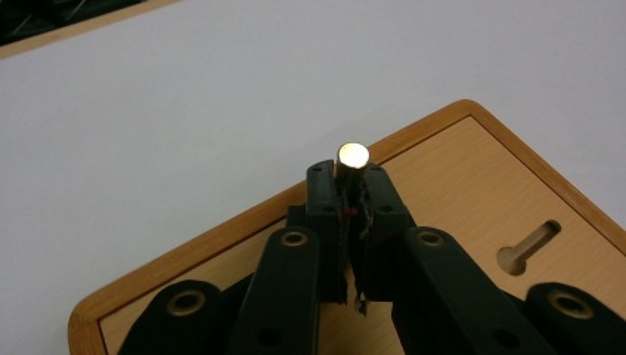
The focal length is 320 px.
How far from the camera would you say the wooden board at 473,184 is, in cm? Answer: 15.1 centimeters
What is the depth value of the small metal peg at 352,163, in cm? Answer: 8.5 centimeters
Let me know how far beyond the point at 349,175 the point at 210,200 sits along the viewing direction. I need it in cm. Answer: 6.3 centimeters
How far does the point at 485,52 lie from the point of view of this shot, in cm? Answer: 20.9 centimeters
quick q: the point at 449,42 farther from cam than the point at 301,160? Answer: yes
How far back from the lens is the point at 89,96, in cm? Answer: 19.3 centimeters
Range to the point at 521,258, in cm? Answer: 13.1 centimeters
